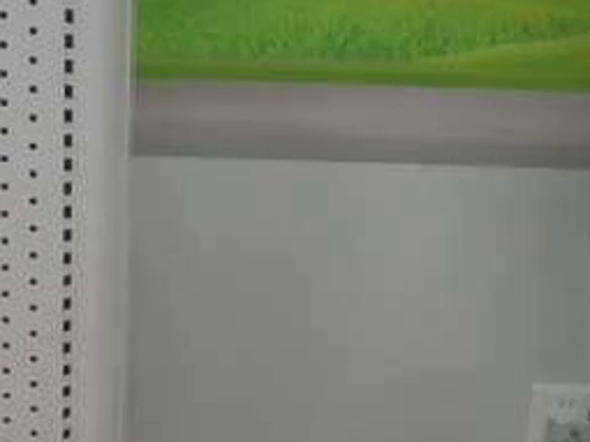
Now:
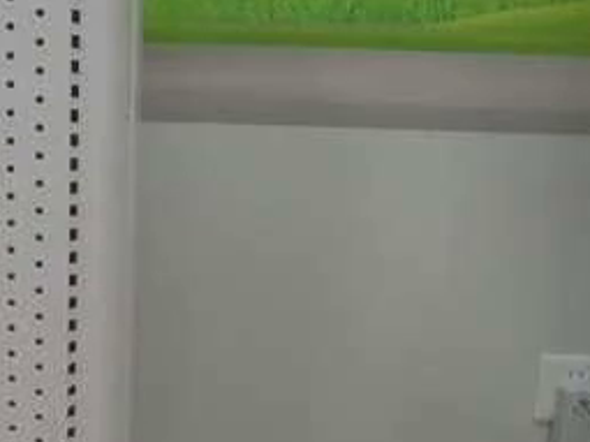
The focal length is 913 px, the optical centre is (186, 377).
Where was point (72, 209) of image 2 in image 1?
[65, 274]
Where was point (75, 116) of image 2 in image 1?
[67, 183]
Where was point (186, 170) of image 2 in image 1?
[180, 203]
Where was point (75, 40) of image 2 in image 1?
[67, 109]
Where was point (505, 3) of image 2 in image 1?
[496, 39]
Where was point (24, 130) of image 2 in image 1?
[17, 199]
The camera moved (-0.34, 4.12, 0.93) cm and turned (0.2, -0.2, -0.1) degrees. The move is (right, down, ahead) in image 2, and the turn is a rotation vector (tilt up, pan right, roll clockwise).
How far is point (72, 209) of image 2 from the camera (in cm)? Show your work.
Match in image 1: (65, 274)
Lens distortion: small
With the camera's turn undone = (65, 274) rotated by (-0.2, 0.2, 0.1) degrees = (68, 277)
Shift in y = 277 - 209 = 68 px
Pixels from centre = 277 - 377 = -100 px
Depth = (focal length * move down - pixels from centre * move ahead) / shift = (913 * 4.12 - (-100) * 0.93) / 68 = (3761.56 - (-93)) / 68 = 3854.56 / 68 = 56.7 cm
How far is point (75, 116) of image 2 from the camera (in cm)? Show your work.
Match in image 1: (67, 183)
Lens distortion: small
With the camera's turn undone = (67, 183) rotated by (-0.2, 0.2, 0.1) degrees = (71, 186)
Shift in y = 186 - 116 = 70 px
Pixels from centre = 186 - 377 = -191 px
Depth = (focal length * move down - pixels from centre * move ahead) / shift = (913 * 4.12 - (-191) * 0.93) / 70 = (3761.56 - (-177.63)) / 70 = 3939.19 / 70 = 56.3 cm
